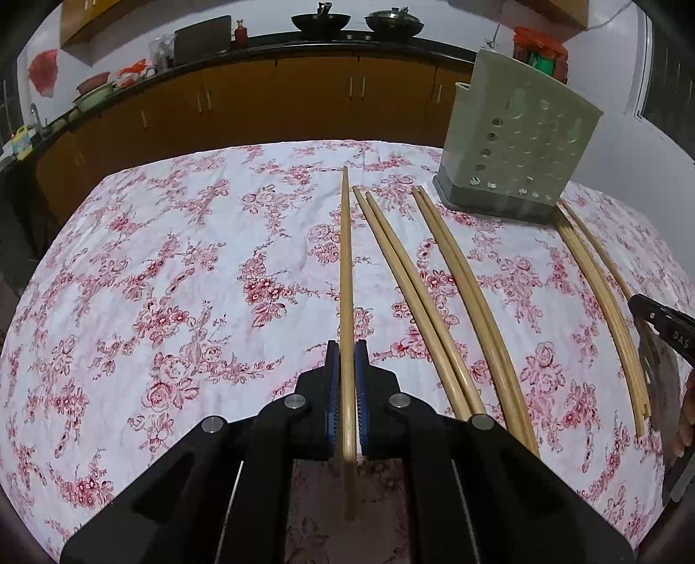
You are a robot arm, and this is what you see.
For this image, determine the depth of the spot at pixel <332, 433>.
roughly 6.6 cm
For this image, determine the depth of the spot at pixel <178, 209>.
roughly 20.6 cm
For this image, determine the depth of the spot at pixel <547, 156>.
roughly 16.5 cm
For this image, determine the depth of the spot at pixel <438, 487>.
roughly 4.3 cm
For this image, determine the depth of the spot at pixel <249, 122>.
roughly 111.0 cm
For this image, determine the depth of the spot at pixel <525, 91>.
roughly 12.2 cm
What depth does the camera see the spot at pixel <418, 74> at?
roughly 96.2 cm
